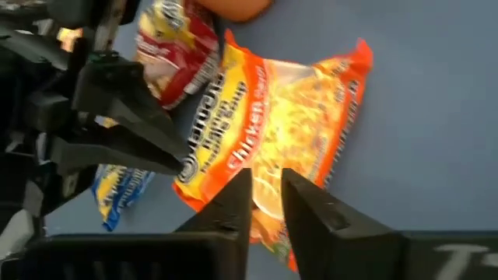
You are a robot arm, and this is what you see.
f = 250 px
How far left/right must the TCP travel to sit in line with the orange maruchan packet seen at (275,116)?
Right by 0.006 m.
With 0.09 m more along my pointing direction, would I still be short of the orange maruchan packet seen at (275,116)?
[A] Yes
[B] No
B
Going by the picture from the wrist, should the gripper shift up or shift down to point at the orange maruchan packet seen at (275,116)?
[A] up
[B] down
A
